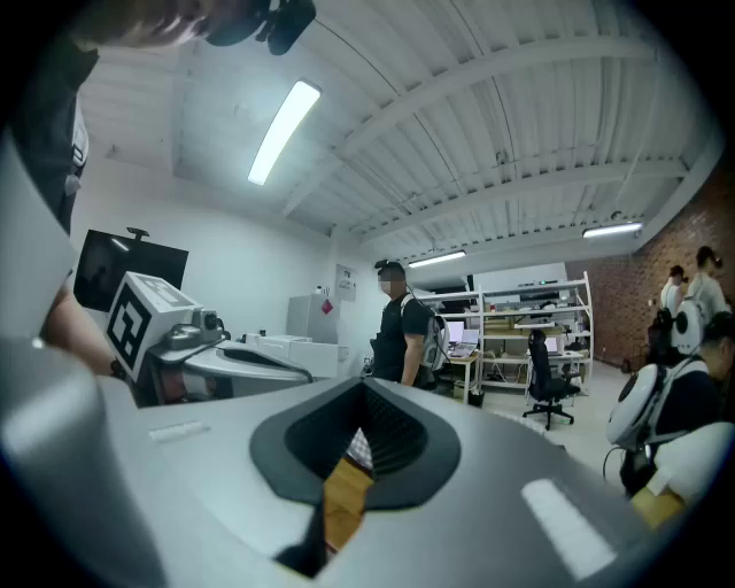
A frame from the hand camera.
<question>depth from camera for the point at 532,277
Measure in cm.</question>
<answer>271 cm.</answer>
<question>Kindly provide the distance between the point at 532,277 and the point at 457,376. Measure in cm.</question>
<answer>247 cm.</answer>
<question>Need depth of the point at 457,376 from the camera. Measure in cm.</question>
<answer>233 cm.</answer>
